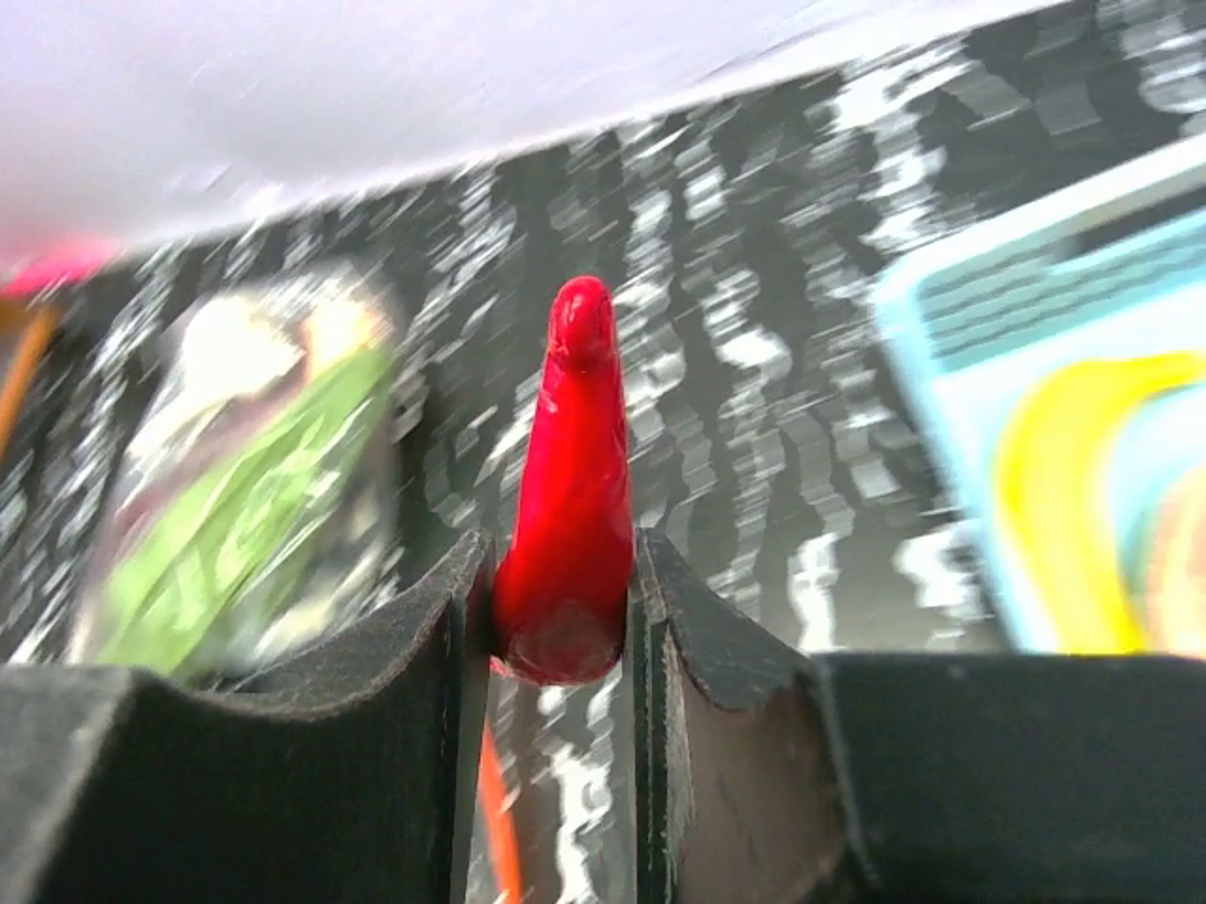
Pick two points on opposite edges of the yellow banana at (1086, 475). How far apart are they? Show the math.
Real size ≈ 11.2 cm
Opposite edges: (1054, 626), (1112, 359)
Size in the image = √((1112 − 1054)² + (626 − 359)²) = 273 px
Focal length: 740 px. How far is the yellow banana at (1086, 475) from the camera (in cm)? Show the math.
Distance = focal length × real size / size in the image = 740 × 11.2 / 273 = 30.4 cm
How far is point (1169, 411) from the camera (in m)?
0.29
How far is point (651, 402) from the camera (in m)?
0.39
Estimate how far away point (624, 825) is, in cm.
32.2
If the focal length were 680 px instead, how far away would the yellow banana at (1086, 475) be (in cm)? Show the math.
Distance = focal length × real size / size in the image = 680 × 11.2 / 273 = 27.9 cm
